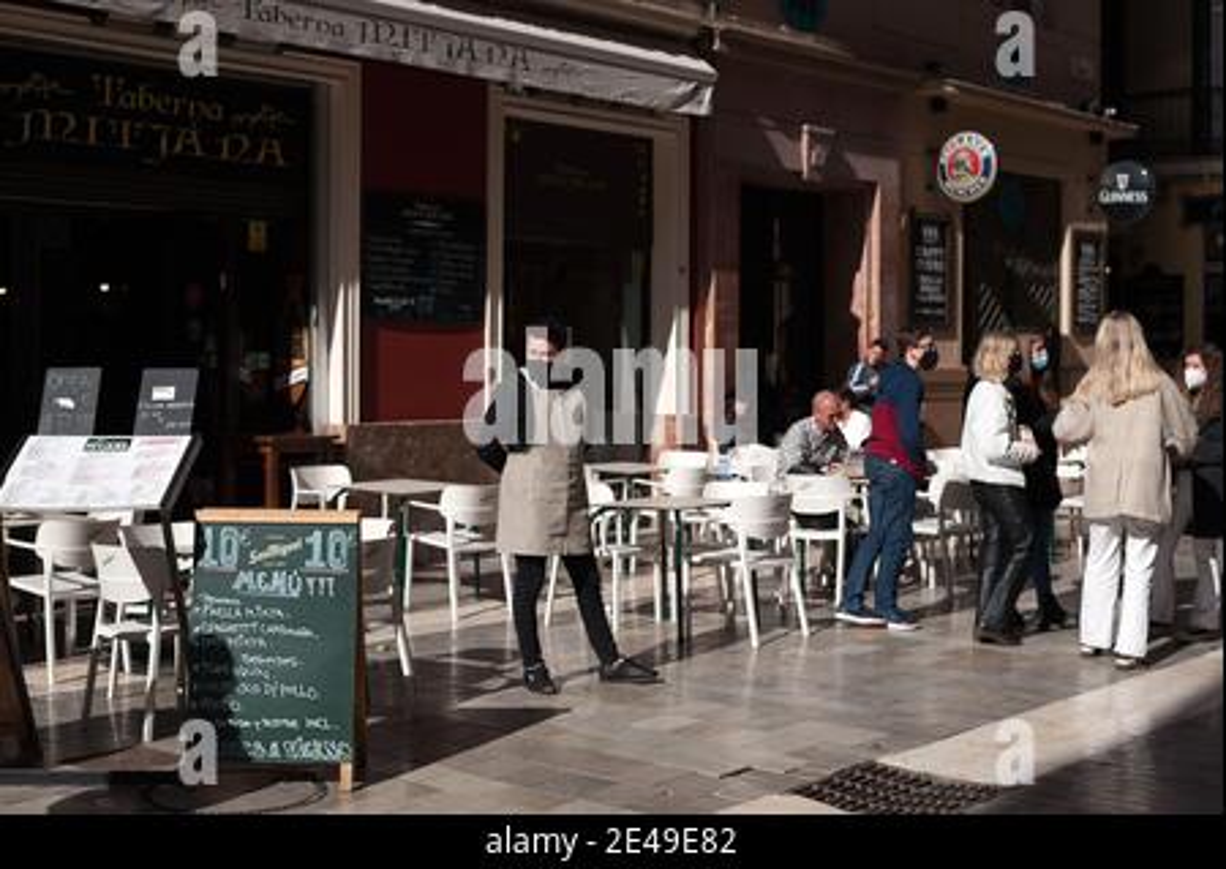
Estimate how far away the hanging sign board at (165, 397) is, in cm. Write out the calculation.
Edge pixels: (165, 367), (165, 435)
True size ≈ 30.7 cm
Apparent size = 435 − 367 = 68 px
Focal length ≈ 1600 px
Depth = focal length × true size / apparent size = 1600 × 30.7 / 68 = 722.4 cm
